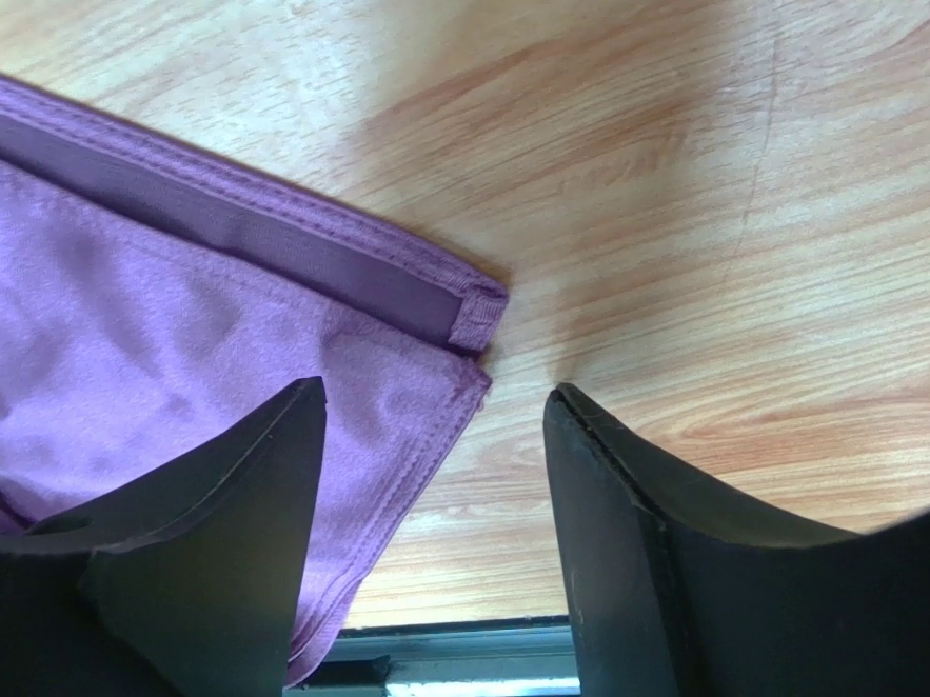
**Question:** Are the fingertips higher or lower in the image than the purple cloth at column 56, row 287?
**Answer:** Lower.

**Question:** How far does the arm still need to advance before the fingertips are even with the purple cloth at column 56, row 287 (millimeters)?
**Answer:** Approx. 23mm.

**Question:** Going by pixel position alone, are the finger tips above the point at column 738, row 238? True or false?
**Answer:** False.

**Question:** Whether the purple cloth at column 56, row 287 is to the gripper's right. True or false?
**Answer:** False.

